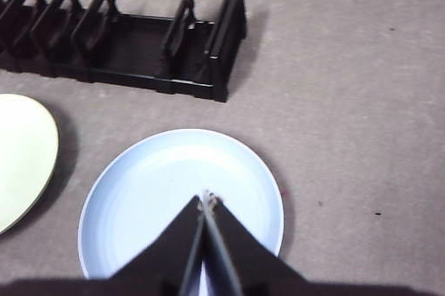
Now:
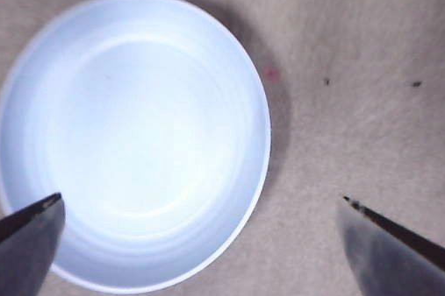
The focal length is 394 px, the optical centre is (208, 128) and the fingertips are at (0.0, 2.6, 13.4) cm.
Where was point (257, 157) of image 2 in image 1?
[272, 243]
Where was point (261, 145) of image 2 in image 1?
[276, 234]
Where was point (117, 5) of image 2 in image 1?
[188, 135]
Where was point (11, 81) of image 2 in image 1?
[103, 173]
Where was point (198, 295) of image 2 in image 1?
out of view
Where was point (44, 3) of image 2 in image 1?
[135, 129]
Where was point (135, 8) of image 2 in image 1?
[200, 137]
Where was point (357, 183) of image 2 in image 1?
[339, 275]
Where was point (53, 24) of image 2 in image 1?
[140, 141]
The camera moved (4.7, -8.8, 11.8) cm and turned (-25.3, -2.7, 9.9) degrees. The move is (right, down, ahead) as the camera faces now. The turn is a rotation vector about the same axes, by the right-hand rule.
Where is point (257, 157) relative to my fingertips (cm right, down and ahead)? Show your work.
Same point in image 1: (272, 243)
Lens distortion: small
Without the rotation = (272, 243) rotated by (25.3, 2.7, -9.9) degrees = (293, 52)
Shift in y = 52 - 157 = -105 px
Pixels from centre = 52 - 128 = -76 px
Depth = (focal length · move down - pixels from centre · move ahead) / shift = (394 · (-8.8) - (-76) · 11.8) / (-105) = (-3467.2 - (-896.8)) / (-105) = -2570.4 / (-105) = 24.5 cm
Right of the camera = (x - centre x) · depth / focal length = (257 - 208) · 24.5 / 394 = 3.0 cm
Down from the camera = (y - centre y) · depth / focal length = (157 - 128) · 24.5 / 394 = 1.8 cm
From the fingertips = (right, down, depth) - fingertips = (3.0, 1.8, 24.5) - (0.0, 2.6, 13.4) = (3.0, -0.8, 11.1) cm
Between the fingers? no
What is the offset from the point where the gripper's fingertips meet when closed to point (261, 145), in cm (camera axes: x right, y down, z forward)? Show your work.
Same point in image 1: (276, 234)
Lens distortion: small
Without the rotation = (276, 234) rotated by (25.3, 2.7, -9.9) degrees = (297, 43)
Shift in y = 43 - 145 = -102 px
Pixels from centre = 43 - 128 = -85 px
Depth = (focal length · move down - pixels from centre · move ahead) / shift = (394 · (-8.8) - (-85) · 11.8) / (-102) = (-3467.2 - (-1003)) / (-102) = -2464.2 / (-102) = 24.2 cm
Right of the camera = (x - centre x) · depth / focal length = (261 - 208) · 24.2 / 394 = 3.3 cm
Down from the camera = (y - centre y) · depth / focal length = (145 - 128) · 24.2 / 394 = 1.0 cm
From the fingertips = (right, down, depth) - fingertips = (3.3, 1.0, 24.2) - (0.0, 2.6, 13.4) = (3.3, -1.6, 10.8) cm
Between the fingers? no
